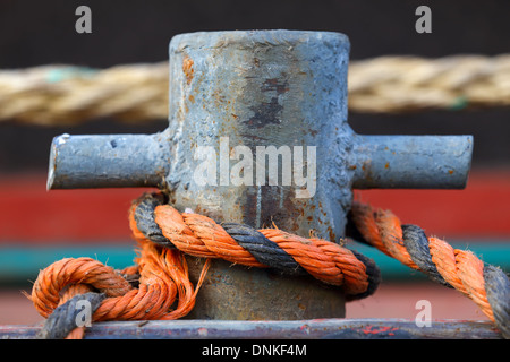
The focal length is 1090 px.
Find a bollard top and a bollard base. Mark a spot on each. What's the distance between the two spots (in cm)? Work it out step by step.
Bollard top: pixel (258, 39), depth ≈ 68.3 cm
Bollard base: pixel (261, 294), depth ≈ 68.8 cm
Difference in the image plane ≈ 16.1 cm
Depth difference = 68.8 − 68.3 = 0.5 cm
Distance = √(difference in the image plane² + depth difference²) = √(16.1² + 0.5²) = 16.1 cm
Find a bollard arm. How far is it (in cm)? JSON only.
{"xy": [109, 161], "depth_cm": 70.9}
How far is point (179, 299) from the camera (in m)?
0.692
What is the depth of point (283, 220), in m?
0.695
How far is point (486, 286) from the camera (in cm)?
64.5
